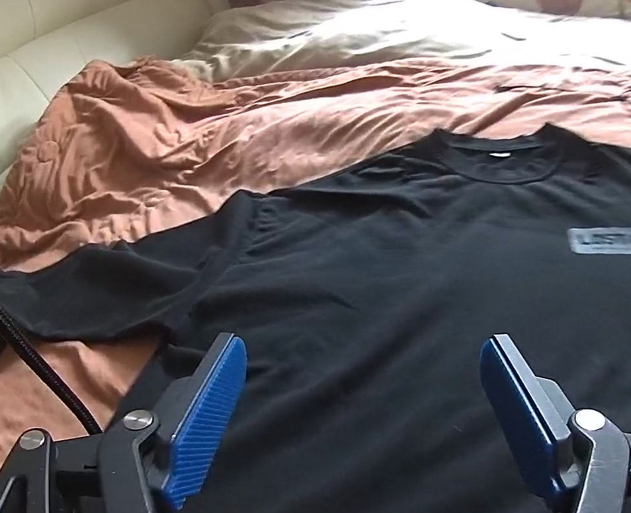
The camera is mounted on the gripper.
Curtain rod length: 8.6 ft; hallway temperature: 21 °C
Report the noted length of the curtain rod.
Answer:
8.6 ft
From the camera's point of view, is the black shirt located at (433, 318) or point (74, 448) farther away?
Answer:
black shirt located at (433, 318)
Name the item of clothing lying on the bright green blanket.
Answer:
A black long-sleeved top, but the blanket is orange-pink.
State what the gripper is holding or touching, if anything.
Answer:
The gripper's jaws are open and not holding anything.
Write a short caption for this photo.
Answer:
Robot gripper over a garment on a bed
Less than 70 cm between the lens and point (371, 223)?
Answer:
Yes
